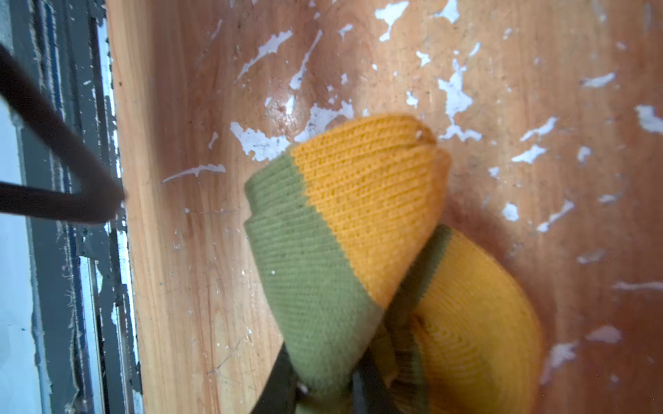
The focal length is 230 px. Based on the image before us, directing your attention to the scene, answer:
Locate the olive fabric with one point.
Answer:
[315, 258]

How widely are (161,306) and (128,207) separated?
68 millimetres

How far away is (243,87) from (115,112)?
0.107 m

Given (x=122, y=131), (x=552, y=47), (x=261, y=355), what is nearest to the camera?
(x=552, y=47)

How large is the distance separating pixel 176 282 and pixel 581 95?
0.716 ft

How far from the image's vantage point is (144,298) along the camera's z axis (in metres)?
0.161

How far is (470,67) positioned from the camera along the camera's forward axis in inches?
3.75

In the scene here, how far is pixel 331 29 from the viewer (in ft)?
0.369

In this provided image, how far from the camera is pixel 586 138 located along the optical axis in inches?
3.33

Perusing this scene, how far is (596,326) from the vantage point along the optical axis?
0.282ft

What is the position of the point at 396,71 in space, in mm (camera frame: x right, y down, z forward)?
(33, -54, 104)

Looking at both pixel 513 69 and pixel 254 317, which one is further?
pixel 254 317

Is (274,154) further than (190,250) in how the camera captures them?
No

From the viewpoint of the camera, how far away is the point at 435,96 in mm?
100

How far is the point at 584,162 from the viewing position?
8.5 cm

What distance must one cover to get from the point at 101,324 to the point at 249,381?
141 millimetres

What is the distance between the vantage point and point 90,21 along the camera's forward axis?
0.564 ft

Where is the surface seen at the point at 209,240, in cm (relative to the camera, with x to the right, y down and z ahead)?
(-7.0, 2.3, 14.1)
